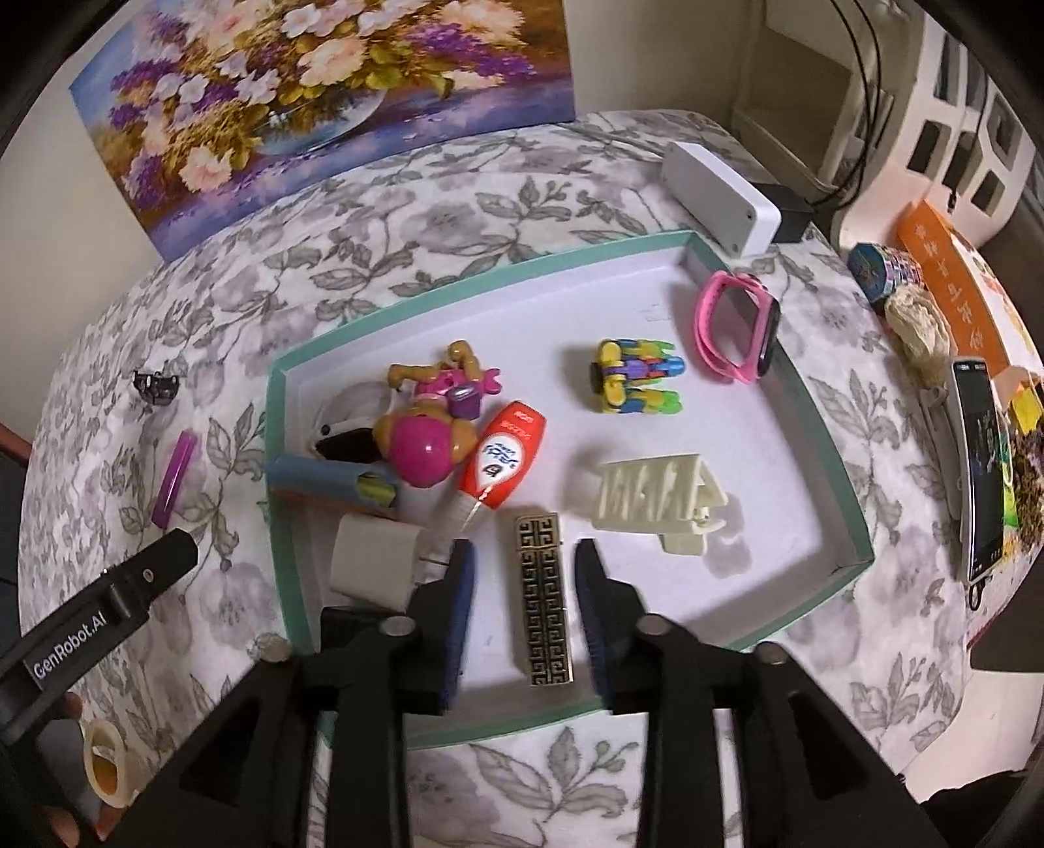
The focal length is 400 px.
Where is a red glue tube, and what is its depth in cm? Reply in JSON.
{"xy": [503, 457], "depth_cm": 18.7}
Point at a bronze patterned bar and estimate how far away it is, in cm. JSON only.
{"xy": [545, 601], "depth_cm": 16.7}
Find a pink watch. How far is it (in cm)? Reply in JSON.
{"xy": [738, 327], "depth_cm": 21.2}
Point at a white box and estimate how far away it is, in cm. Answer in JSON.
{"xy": [718, 196], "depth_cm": 22.7}
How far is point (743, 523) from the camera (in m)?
0.182
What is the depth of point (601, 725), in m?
0.158
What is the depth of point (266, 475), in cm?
17.8
